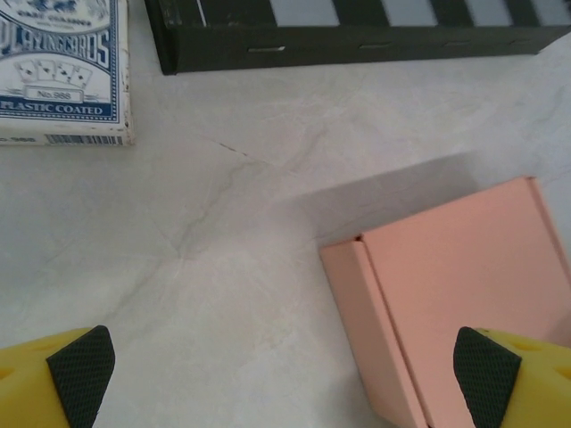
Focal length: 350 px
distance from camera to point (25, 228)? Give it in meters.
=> 0.162 m
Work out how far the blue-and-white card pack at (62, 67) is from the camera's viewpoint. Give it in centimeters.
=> 16.4 cm
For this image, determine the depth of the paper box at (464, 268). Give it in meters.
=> 0.195 m
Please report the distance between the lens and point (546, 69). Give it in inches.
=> 13.4 in
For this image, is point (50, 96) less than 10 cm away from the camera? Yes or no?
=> No
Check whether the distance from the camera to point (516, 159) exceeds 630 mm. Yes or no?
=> No
